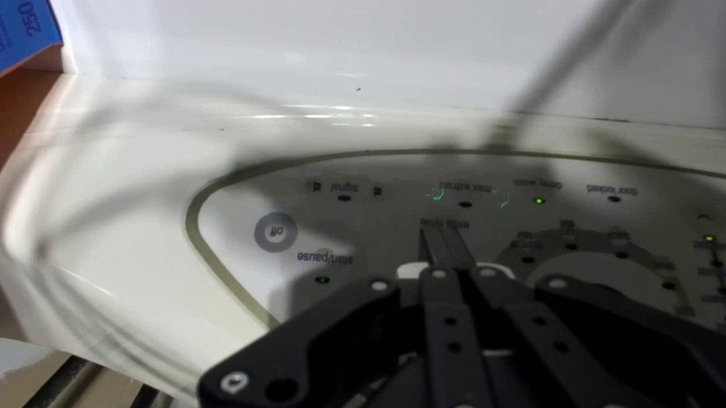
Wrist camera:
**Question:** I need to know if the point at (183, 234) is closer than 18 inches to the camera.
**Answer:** yes

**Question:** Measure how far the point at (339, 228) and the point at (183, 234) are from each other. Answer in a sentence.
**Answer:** The distance is about 2.6 inches.

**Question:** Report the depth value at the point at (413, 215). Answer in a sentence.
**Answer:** It's about 7.6 inches away.

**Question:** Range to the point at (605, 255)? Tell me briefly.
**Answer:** 7.5 inches, roughly.

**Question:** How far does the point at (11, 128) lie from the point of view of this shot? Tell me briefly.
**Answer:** Roughly 7.8 inches.

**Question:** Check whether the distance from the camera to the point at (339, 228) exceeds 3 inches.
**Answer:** yes

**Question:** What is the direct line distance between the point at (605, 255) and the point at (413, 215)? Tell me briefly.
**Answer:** Approximately 3.4 inches.

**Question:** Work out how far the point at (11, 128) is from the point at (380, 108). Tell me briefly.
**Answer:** About 6.8 inches.

